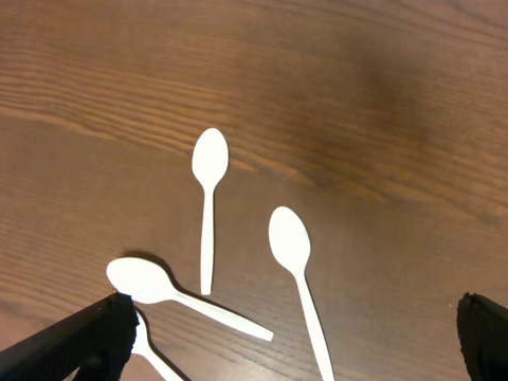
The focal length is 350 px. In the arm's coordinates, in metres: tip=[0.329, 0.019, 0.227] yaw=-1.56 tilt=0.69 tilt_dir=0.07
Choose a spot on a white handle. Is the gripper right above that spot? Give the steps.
White handle: at (218, 313)
Spot straight below the gripper: (302, 285)
Error right in the image ≈ -0.079 m
Error up in the image ≈ -0.028 m
Image right, in the arm's axes = (cos(yaw), sin(yaw)) = (cos(-1.56), sin(-1.56)) = (0.011, -1.000)
Image up, in the arm's axes = (-sin(yaw), cos(yaw)) = (1.000, 0.011)
Move = error right × image right + error up × image up = -0.079 × (0.011, -1.000) + (-0.028) × (1.000, 0.011) = (-0.029, 0.079) m
New position = tip + move = (0.329, 0.019) + (-0.029, 0.079) = (0.300, 0.098) m
Distance to move = √((-0.029)² + 0.079²) = 0.084 m
Lined up (within 0.02 m)? 0.084 ≥ 0.02, so no
